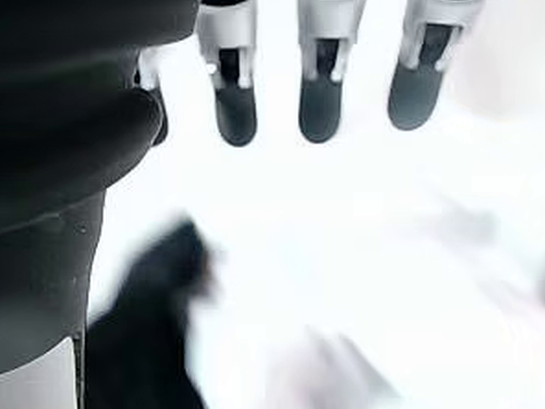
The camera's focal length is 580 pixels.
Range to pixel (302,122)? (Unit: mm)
The camera is 170 mm from pixel (302,122).
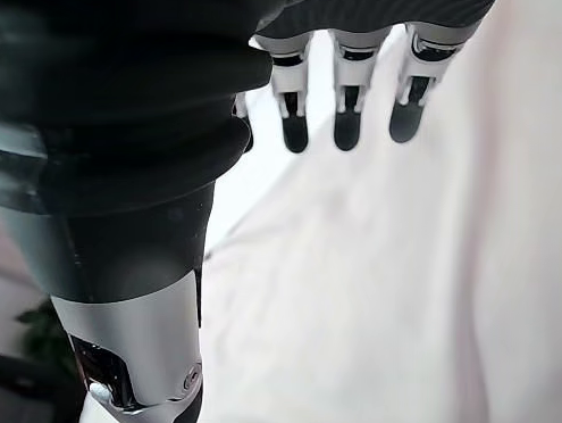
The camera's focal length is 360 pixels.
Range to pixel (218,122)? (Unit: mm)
The camera is 65 mm from pixel (218,122).
